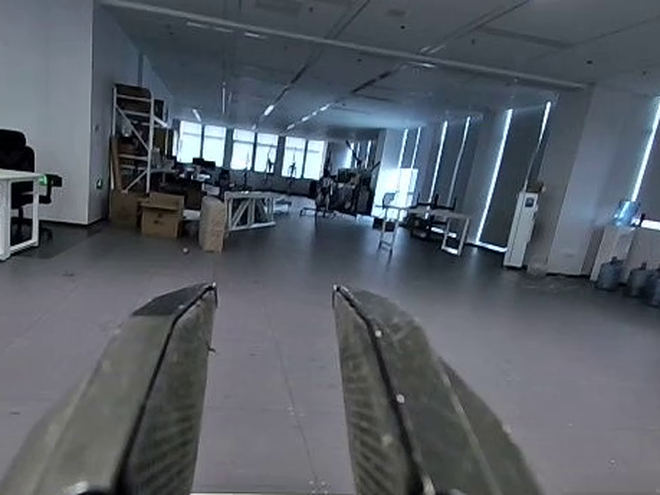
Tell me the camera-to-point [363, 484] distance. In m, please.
around 0.071 meters
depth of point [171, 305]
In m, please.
around 0.077 meters
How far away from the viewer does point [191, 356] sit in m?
around 0.075 meters
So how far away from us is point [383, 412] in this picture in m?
around 0.061 meters
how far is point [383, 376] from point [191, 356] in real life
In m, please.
around 0.034 meters
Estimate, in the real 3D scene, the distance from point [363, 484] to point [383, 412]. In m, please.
around 0.019 meters
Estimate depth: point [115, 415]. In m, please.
around 0.054 meters
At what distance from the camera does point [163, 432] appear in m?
around 0.060 meters
